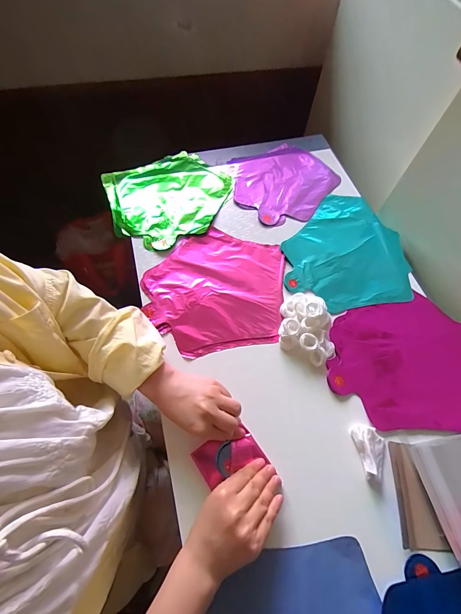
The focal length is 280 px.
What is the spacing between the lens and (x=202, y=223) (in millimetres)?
545

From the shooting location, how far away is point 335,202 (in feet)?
1.979

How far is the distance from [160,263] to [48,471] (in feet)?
1.150

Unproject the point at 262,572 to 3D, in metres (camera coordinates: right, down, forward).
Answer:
(0.037, 0.308, 0.328)

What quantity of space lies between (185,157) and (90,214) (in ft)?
2.122

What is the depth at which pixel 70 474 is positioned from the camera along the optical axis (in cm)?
24.1

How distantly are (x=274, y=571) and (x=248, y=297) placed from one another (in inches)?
14.16

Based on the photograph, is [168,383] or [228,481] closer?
[228,481]

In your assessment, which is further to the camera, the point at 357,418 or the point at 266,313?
the point at 266,313

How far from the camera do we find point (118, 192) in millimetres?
555

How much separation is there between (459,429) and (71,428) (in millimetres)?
498

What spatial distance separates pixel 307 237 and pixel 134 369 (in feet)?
1.309

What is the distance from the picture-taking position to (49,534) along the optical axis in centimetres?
20.2

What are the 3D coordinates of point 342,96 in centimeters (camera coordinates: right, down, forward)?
(38.0, -71.7, 96.2)

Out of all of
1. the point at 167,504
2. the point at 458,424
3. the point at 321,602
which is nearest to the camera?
the point at 321,602

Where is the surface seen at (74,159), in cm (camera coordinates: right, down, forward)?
(-54.5, -51.6, 99.0)

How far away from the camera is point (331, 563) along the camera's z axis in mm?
333

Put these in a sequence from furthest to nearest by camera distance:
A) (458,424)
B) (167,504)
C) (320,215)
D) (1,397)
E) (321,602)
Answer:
(320,215) > (167,504) > (458,424) > (321,602) > (1,397)

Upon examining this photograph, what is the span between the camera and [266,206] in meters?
0.586

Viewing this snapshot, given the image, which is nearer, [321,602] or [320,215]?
[321,602]

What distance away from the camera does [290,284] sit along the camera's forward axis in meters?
0.499

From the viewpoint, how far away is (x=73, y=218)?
111.9cm

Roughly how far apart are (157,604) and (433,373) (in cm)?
46.2
